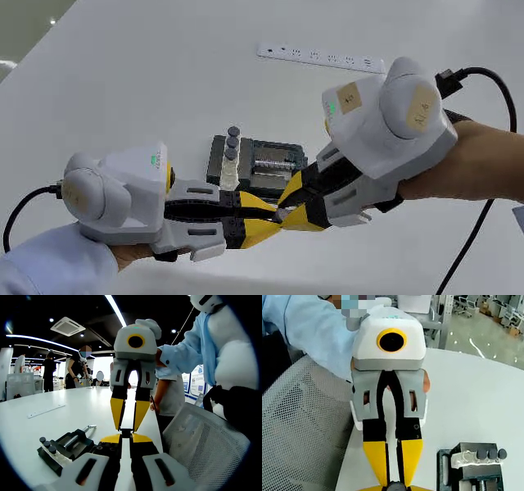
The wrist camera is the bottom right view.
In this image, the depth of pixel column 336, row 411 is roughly 11.7 inches.
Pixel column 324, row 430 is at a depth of 10.5 inches.
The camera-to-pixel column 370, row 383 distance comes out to 6.3 inches.
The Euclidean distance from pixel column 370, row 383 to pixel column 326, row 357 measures 5.1 inches.
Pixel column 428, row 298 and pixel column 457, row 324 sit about 104.5 inches from each other.
